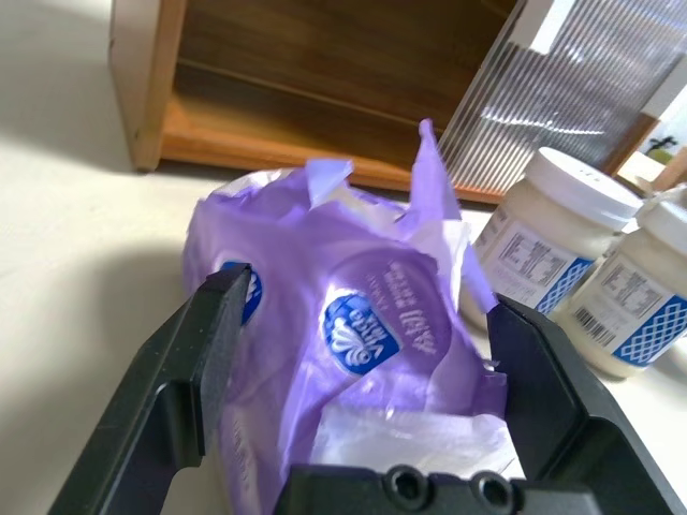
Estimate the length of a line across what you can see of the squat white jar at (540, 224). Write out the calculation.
True size ≈ 5.4 cm
Edges: (505, 198), (592, 263)
Size in the image = √((592 − 505)² + (263 − 198)²) = 109 px
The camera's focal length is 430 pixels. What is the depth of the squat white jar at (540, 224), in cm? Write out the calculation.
Depth = focal length × true size ÷ size in the image = 430 × 5.4 ÷ 109 = 21.3 cm
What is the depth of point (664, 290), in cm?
22.5
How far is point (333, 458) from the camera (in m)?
0.090
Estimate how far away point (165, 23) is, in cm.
19.0
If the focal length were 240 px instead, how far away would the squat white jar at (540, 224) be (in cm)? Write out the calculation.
Depth = focal length × true size ÷ size in the image = 240 × 5.4 ÷ 109 = 11.9 cm
